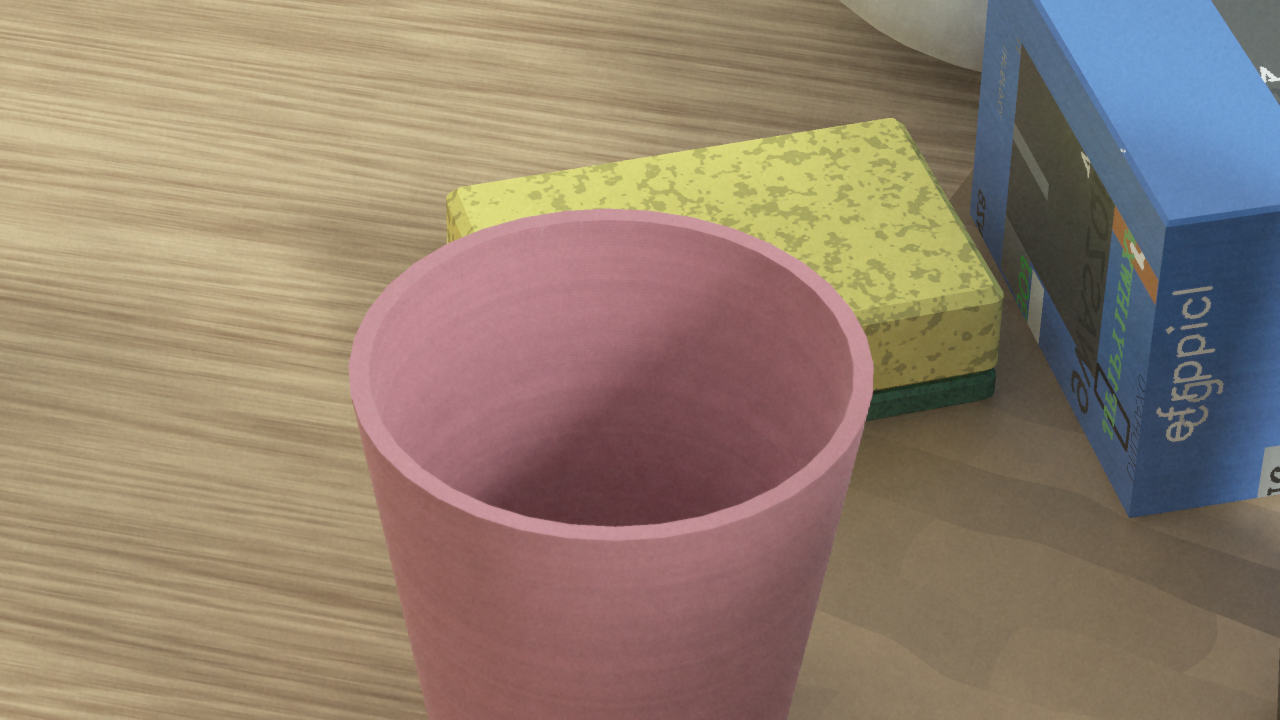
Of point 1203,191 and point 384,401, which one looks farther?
point 1203,191

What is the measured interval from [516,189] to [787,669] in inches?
5.67

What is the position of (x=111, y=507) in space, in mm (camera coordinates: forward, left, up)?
(662, 93, -26)

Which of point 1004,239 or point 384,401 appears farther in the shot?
point 1004,239

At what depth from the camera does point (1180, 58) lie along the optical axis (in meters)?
0.658

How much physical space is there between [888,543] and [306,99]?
17.4 cm

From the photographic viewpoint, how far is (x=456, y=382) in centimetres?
59.6

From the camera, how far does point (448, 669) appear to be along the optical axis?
1.882 ft

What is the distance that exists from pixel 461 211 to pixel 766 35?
116 mm

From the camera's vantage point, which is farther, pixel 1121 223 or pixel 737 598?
pixel 1121 223

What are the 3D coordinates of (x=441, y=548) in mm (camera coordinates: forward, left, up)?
(550, 29, -28)

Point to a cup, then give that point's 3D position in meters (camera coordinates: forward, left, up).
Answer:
[612,431], at (0.613, 0.004, -0.012)

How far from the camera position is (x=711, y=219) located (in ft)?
2.252

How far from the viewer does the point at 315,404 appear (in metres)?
0.685

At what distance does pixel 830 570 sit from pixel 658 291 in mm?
76

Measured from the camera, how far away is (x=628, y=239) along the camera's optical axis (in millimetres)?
595

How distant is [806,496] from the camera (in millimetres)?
546

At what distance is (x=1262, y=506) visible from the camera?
2.182 feet
